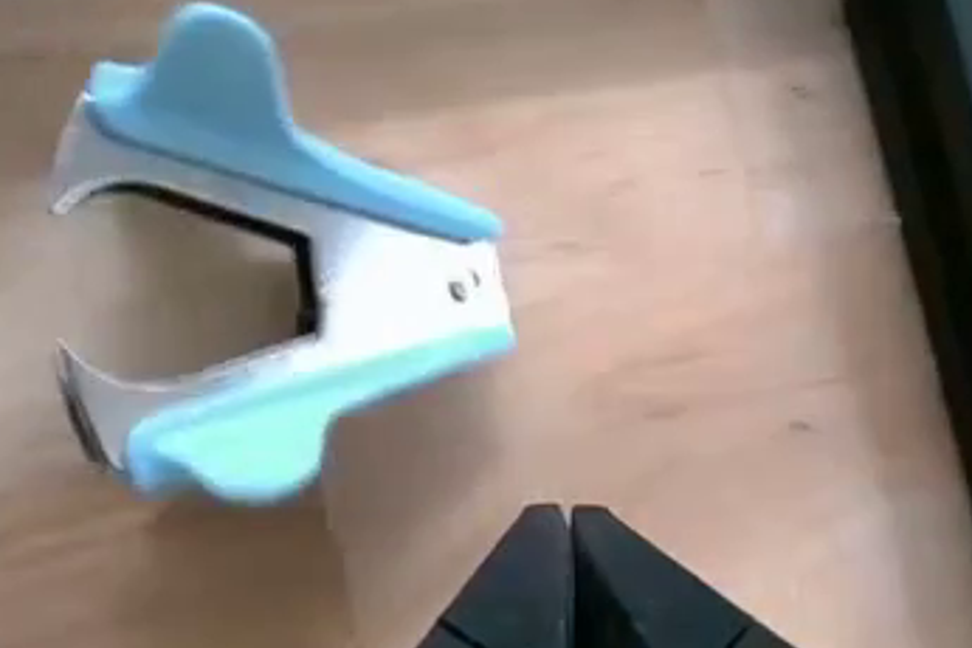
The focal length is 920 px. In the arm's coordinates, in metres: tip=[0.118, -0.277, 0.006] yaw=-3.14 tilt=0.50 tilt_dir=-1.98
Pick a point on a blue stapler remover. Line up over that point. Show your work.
Blue stapler remover: pixel (181, 131)
Spot straight below the gripper: (534, 527)
Offset right in the image ≈ -0.046 m
Offset up in the image ≈ 0.043 m
Image right, in the arm's axes = (cos(yaw), sin(yaw)) = (cos(-3.14), sin(-3.14)) = (-1.000, -0.002)
Image up, in the arm's axes = (-sin(yaw), cos(yaw)) = (0.002, -1.000)
Move = offset right × image right + offset up × image up = -0.046 × (-1.000, -0.002) + 0.043 × (0.002, -1.000) = (0.046, -0.043) m
Goal = tip + move = (0.118, -0.277) + (0.046, -0.043) = (0.164, -0.320) m
Length of the move = √(0.046² + (-0.043)²) = 0.063 m
Lined up before moving (within 0.02 m)? 0.063 ≥ 0.02, so no
